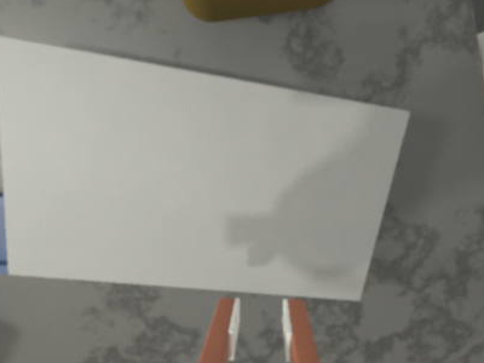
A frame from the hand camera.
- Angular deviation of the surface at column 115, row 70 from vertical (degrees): 90
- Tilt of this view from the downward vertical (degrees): 11
